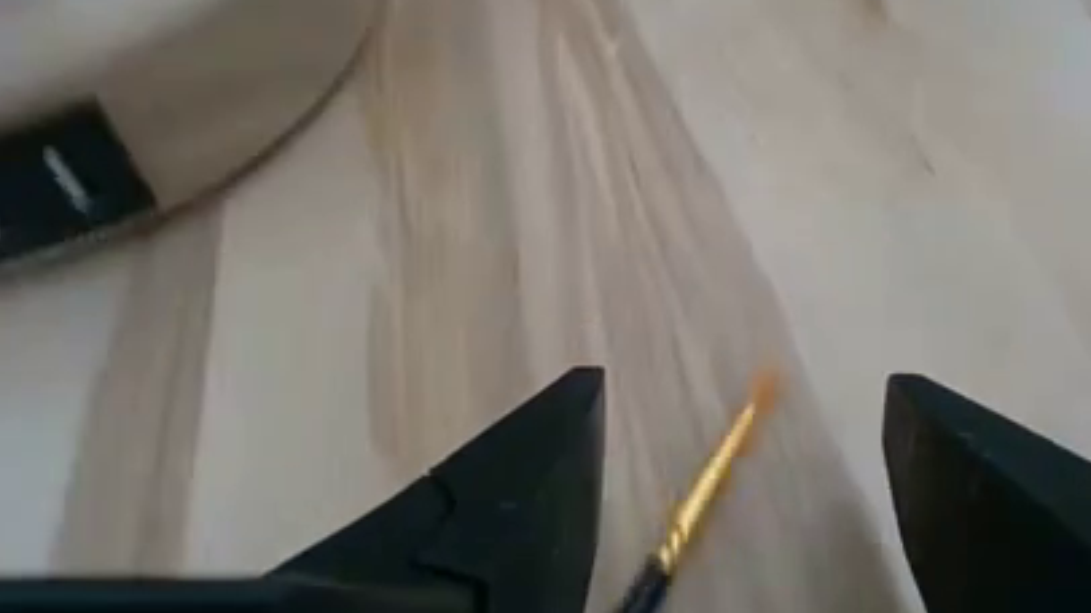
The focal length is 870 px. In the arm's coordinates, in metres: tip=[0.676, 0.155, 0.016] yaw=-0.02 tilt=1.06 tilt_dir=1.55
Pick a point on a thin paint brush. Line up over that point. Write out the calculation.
Thin paint brush: pixel (694, 493)
Spot straight below the gripper: (742, 467)
Offset right in the picture ≈ -0.007 m
Offset up in the picture ≈ -0.004 m
Picture right, in the arm's axes = (cos(yaw), sin(yaw)) = (cos(-0.02), sin(-0.02)) = (1.000, -0.020)
Picture up, in the arm's axes = (-sin(yaw), cos(yaw)) = (0.020, 1.000)
Move = offset right × picture right + offset up × picture up = -0.007 × (1.000, -0.020) + (-0.004) × (0.020, 1.000) = (-0.007, -0.004) m
New position = tip + move = (0.676, 0.155) + (-0.007, -0.004) = (0.669, 0.151) m
Distance to move = √((-0.007)² + (-0.004)²) = 0.008 m
Lined up to begin with (within 0.02 m)? 0.008 < 0.02, so yes
